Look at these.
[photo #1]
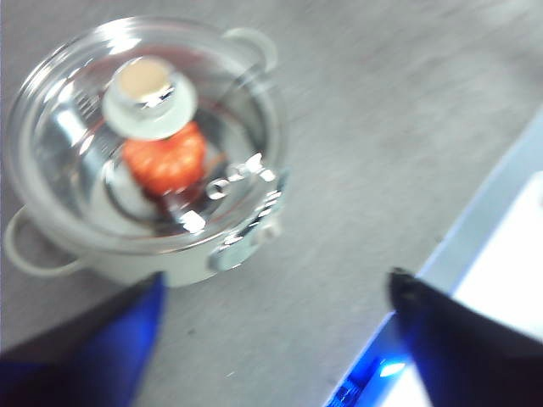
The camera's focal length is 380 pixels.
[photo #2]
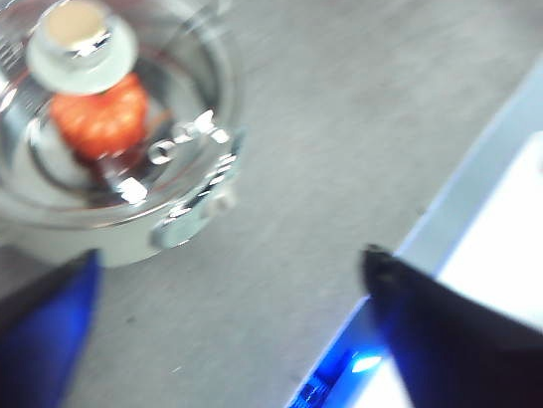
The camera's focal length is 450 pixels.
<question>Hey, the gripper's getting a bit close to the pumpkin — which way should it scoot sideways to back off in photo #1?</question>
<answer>Right</answer>
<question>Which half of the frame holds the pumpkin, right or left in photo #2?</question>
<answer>Left</answer>
